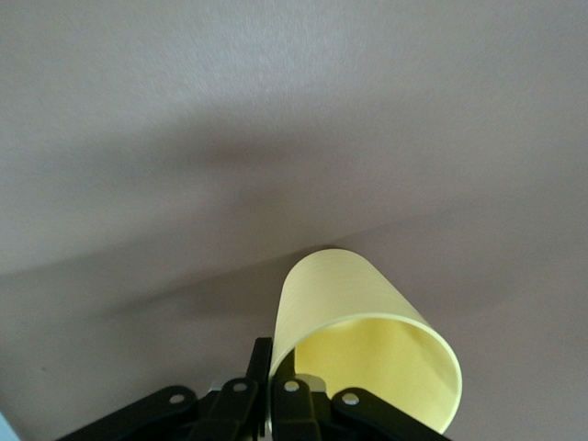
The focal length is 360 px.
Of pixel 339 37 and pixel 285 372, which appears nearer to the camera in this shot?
pixel 285 372

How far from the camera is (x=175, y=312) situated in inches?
8.28

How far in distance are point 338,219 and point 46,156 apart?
0.151 metres

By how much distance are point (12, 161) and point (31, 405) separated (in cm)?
15.4

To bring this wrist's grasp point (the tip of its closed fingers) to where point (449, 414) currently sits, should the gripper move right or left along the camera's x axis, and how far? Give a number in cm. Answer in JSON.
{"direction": "right", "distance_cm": 7.1}

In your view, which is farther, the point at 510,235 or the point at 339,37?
the point at 510,235

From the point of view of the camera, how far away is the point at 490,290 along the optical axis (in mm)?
234

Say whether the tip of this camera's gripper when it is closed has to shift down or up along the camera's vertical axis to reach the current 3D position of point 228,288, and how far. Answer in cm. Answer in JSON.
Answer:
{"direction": "up", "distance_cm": 2.4}

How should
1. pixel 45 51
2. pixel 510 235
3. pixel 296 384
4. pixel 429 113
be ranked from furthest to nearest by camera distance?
1. pixel 510 235
2. pixel 429 113
3. pixel 45 51
4. pixel 296 384

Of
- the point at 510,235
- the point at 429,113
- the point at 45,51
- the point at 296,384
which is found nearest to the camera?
the point at 296,384

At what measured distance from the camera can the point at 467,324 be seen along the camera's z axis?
24.2 cm

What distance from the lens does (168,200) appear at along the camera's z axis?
7.32 inches

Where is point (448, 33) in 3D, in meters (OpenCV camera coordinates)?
(0.075, -0.094, 0.174)

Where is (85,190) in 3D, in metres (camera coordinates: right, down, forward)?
(-0.107, -0.017, 0.179)

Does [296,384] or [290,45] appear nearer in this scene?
[296,384]

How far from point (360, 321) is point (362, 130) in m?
0.114

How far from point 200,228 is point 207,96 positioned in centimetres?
6.8

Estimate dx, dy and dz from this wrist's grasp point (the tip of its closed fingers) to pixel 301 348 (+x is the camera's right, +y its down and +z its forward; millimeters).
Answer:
(13, 8, 38)

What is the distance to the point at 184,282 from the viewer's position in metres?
0.204

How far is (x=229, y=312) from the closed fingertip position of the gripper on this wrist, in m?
0.060

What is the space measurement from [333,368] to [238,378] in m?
0.090

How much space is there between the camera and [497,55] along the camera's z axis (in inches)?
7.13

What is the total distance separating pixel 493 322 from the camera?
24.5cm

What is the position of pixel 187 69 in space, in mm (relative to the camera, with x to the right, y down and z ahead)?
(-51, -72, 165)

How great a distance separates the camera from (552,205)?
0.217m

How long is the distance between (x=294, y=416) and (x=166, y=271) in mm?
129

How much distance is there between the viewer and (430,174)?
0.199 m
